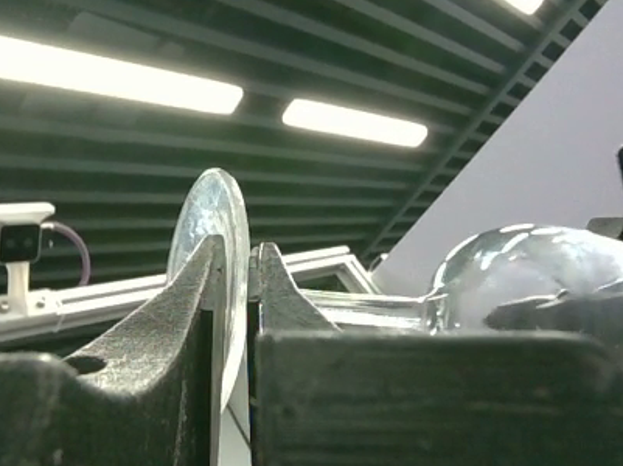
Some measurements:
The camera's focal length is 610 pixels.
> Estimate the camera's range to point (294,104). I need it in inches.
122.4 in
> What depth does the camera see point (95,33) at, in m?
2.313 m
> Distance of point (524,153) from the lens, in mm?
828 mm
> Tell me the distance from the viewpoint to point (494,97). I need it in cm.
387.1 cm
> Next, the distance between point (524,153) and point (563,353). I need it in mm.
844 mm
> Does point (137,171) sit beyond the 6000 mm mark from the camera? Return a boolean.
false
